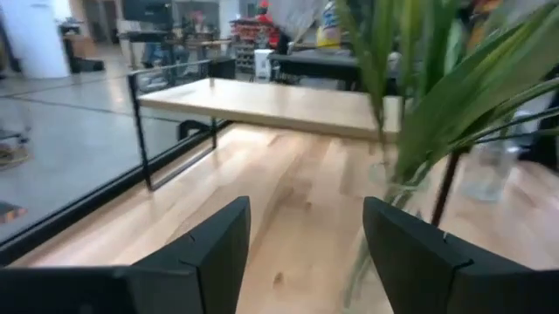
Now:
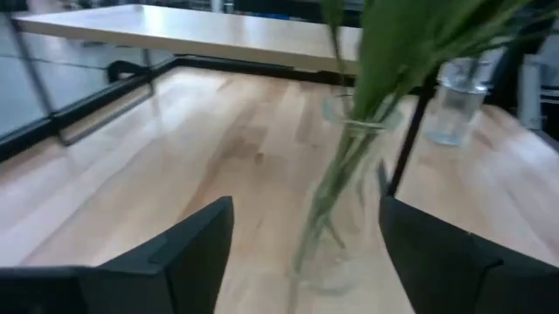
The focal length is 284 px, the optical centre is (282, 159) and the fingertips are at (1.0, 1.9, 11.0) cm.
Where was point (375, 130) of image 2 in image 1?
[411, 192]
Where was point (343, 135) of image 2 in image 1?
[385, 196]
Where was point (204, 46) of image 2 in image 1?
[264, 118]
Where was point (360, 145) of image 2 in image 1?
[399, 202]
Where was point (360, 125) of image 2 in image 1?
[398, 188]
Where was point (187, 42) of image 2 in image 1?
[250, 115]
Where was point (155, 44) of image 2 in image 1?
[225, 115]
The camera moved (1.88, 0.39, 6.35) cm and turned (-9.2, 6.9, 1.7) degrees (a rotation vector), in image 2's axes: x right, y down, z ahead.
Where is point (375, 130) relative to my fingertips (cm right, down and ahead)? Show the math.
Same point in image 1: (411, 192)
Lens distortion: small
With the camera's turn undone = (411, 192) rotated by (9.2, -6.9, -1.7) degrees = (371, 143)
Disparity in y = 143 − 130 = 13 px
Pixels from centre = 143 − 159 = -16 px
Depth = (focal length × move down − pixels from centre × move ahead) / disparity = (284 × 0.39 − (-16) × 6.35) / 13 = (110.76 − (-101.6)) / 13 = 212.36 / 13 = 16.3 cm
Right of the camera = (x − centre x) × depth / focal length = (375 − 282) × 16.3 / 284 = 5.3 cm
Down from the camera = (y − centre y) × depth / focal length = (130 − 159) × 16.3 / 284 = -1.7 cm
Offset = (right, down, depth) − fingertips = (5.3, -1.7, 16.3) − (1.0, 1.9, 11.0) = (4.3, -3.6, 5.3) cm
Would closing now pinch that exact spot? no
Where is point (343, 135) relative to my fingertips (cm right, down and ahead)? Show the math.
Same point in image 1: (385, 196)
Lens distortion: small
With the camera's turn undone = (385, 196) rotated by (9.2, -6.9, -1.7) degrees = (347, 147)
Disparity in y = 147 − 135 = 12 px
Pixels from centre = 147 − 159 = -12 px
Depth = (focal length × move down − pixels from centre × move ahead) / disparity = (284 × 0.39 − (-12) × 6.35) / 12 = (110.76 − (-76.2)) / 12 = 186.96 / 12 = 15.6 cm
Right of the camera = (x − centre x) × depth / focal length = (343 − 282) × 15.6 / 284 = 3.4 cm
Down from the camera = (y − centre y) × depth / focal length = (135 − 159) × 15.6 / 284 = -1.3 cm
Offset = (right, down, depth) − fingertips = (3.4, -1.3, 15.6) − (1.0, 1.9, 11.0) = (2.4, -3.2, 4.6) cm
Would closing now pinch that exact spot? no
